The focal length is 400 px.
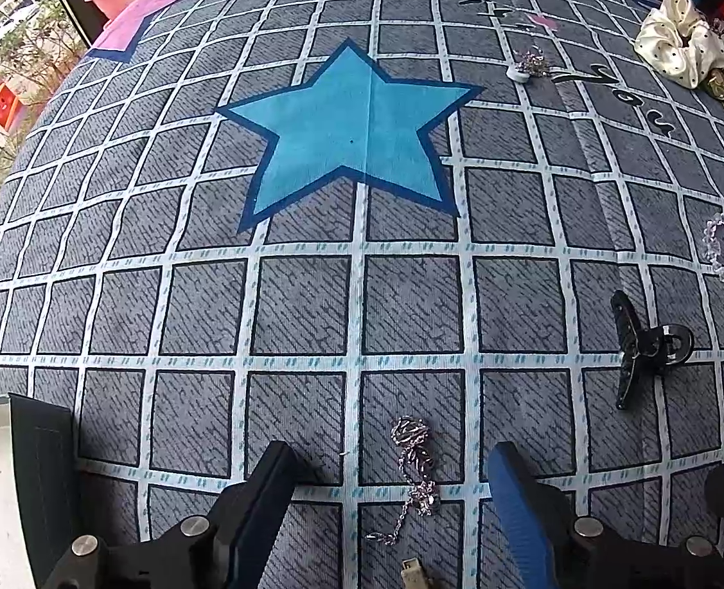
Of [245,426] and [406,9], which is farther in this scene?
[406,9]

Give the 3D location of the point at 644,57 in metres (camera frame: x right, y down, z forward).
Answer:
(0.199, -0.186, 0.199)

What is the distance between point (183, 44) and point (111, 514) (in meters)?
0.290

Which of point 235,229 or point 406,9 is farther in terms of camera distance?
point 406,9

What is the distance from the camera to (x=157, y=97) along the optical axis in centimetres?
20.2

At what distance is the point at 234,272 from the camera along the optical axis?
14.8 centimetres

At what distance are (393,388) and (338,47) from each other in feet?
0.639

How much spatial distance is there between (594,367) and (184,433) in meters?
0.150

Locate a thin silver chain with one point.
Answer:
(415, 475)

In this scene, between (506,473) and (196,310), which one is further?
(196,310)

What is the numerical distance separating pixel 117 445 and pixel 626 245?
22.4 centimetres

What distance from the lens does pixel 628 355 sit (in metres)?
0.116

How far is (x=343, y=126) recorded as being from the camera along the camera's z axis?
0.571ft

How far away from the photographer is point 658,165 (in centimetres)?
16.0

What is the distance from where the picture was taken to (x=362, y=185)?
160 mm

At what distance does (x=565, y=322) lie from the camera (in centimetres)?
13.1

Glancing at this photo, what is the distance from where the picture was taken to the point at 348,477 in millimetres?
117

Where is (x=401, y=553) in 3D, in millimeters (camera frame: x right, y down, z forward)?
(11, 82, 106)
